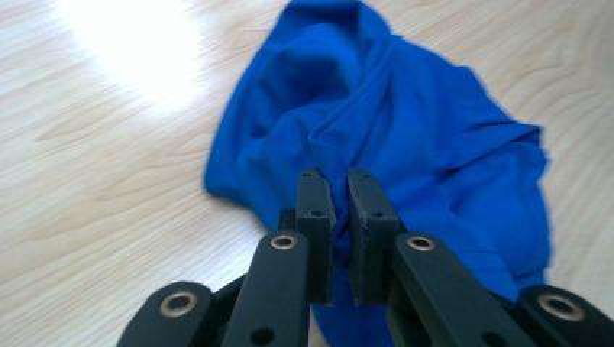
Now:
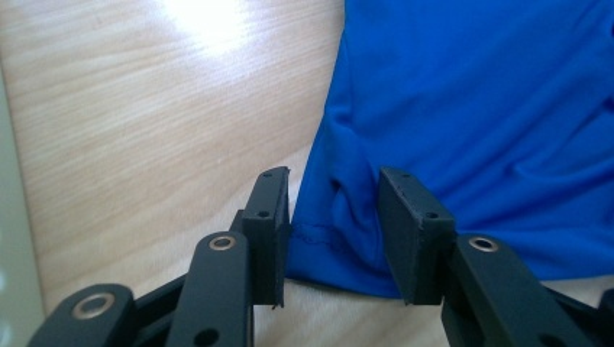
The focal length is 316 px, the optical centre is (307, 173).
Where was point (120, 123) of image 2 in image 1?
out of view
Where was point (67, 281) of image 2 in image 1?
out of view
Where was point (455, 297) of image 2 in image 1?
on the gripper
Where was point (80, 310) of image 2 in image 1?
on the gripper
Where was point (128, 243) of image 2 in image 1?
out of view
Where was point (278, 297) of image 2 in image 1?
on the gripper
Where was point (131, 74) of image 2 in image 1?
out of view
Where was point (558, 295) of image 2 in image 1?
on the gripper
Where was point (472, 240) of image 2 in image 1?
on the gripper
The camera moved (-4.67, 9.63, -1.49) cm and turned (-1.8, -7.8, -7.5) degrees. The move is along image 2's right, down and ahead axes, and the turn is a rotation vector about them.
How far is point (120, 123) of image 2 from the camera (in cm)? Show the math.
In image 1: out of view, so can't triangulate
Estimated depth ≈ 13.8 cm
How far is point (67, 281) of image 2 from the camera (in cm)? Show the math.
In image 1: out of view, so can't triangulate
Estimated depth ≈ 10.6 cm
